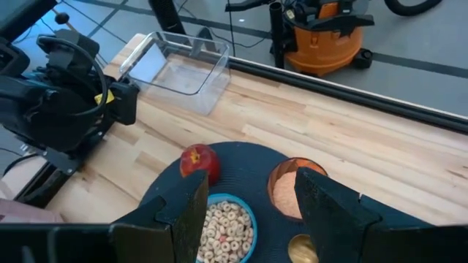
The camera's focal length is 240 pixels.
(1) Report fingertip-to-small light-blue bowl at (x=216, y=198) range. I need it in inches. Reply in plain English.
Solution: Distance from the fingertips to the small light-blue bowl at (x=216, y=198): 12.5 inches.
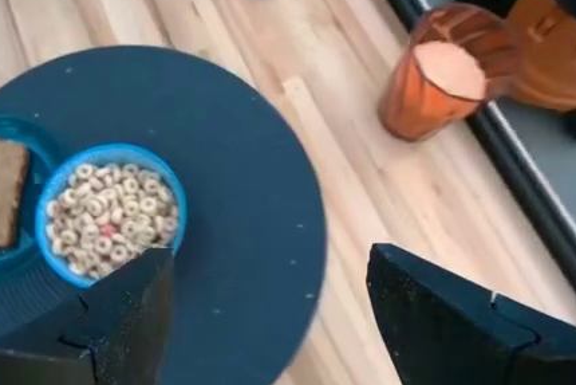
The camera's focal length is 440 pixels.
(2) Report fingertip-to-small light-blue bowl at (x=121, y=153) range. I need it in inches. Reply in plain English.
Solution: Distance from the fingertips to the small light-blue bowl at (x=121, y=153): 11.2 inches.
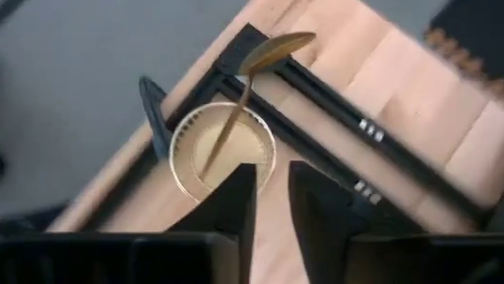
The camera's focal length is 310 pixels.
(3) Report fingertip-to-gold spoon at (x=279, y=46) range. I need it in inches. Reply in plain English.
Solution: Distance from the fingertips to the gold spoon at (x=279, y=46): 3.6 inches.
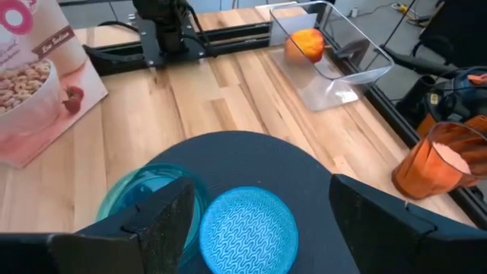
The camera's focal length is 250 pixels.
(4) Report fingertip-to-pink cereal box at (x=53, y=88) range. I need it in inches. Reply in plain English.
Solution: Distance from the fingertips to the pink cereal box at (x=53, y=88): 16.5 inches.
